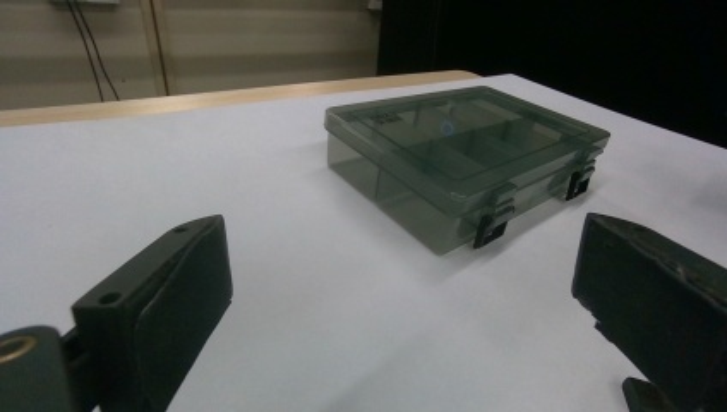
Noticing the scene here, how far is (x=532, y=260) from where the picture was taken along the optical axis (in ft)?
0.77

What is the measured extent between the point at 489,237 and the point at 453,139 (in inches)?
3.31

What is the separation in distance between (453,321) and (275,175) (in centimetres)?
16.5

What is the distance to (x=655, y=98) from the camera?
894 mm

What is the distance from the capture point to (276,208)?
24.6 cm

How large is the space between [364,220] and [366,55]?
1.73 meters

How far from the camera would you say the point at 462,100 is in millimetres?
361

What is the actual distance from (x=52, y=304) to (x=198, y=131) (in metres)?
0.19

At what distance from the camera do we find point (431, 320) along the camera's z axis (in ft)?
0.61

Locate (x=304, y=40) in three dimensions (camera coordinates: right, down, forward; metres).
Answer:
(-0.254, -0.708, 1.583)

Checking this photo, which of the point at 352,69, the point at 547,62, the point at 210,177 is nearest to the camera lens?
the point at 210,177

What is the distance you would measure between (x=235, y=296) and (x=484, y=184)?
14.7cm

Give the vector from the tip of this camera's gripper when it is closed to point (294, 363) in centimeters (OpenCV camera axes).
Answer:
(-4.0, 6.0, 4.5)

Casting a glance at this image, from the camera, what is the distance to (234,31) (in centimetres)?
139.7

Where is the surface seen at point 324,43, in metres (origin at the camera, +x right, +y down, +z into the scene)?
(-0.173, -0.721, 1.646)

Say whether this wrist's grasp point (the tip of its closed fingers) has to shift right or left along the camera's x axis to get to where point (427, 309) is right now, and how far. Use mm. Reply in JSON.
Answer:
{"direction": "right", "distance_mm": 23}

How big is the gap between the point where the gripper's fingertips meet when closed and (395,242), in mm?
121

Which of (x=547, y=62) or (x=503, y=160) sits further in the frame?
(x=547, y=62)

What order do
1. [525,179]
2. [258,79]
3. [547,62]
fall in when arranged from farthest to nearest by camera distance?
1. [258,79]
2. [547,62]
3. [525,179]

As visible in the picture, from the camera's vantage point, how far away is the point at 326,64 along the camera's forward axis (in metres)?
1.71

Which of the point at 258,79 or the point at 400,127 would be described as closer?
the point at 400,127

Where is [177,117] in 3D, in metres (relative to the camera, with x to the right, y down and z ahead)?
(-0.170, -0.081, 0.337)

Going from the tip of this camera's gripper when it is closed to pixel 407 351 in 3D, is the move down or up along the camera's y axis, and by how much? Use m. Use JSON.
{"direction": "down", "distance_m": 0.059}

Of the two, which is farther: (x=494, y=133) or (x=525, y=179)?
(x=494, y=133)

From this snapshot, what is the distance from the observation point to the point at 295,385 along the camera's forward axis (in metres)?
0.15

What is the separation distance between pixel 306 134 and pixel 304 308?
196 mm

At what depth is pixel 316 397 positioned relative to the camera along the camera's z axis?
148 millimetres
